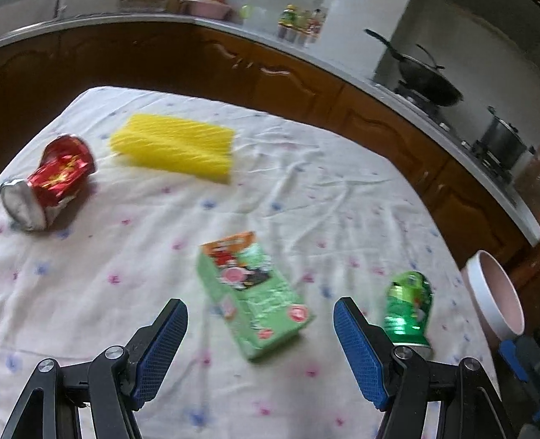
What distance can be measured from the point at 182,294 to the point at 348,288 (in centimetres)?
15.6

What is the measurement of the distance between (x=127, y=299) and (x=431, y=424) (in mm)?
292

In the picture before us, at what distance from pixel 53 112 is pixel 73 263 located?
1.15 m

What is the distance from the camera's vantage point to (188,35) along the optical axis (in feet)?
3.54

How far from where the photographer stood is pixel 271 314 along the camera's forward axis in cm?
16.1

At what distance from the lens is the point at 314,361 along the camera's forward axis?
17.5cm

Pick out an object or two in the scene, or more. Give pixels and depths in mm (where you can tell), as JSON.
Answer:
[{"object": "flat green carton", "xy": [256, 300], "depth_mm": 166}, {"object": "pink bin", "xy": [495, 298]}, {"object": "crushed red can", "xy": [47, 184], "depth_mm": 158}, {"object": "yellow ribbed sponge", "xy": [173, 153], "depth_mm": 261}, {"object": "wok", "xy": [426, 82], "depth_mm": 808}, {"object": "pot", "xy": [502, 137]}]

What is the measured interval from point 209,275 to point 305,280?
9.2cm

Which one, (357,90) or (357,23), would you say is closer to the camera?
(357,90)

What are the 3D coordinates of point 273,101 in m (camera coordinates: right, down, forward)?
(0.018, -0.505, 1.030)

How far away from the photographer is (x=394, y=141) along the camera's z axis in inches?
31.95

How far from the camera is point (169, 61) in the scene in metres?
1.12

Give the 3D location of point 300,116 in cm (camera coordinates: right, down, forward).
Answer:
(12.6, -42.0, 98.9)

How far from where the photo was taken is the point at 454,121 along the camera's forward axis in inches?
40.46

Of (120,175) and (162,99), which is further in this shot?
(162,99)

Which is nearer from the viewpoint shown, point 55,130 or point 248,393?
point 248,393

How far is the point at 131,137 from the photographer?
248mm

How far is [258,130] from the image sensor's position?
411 mm
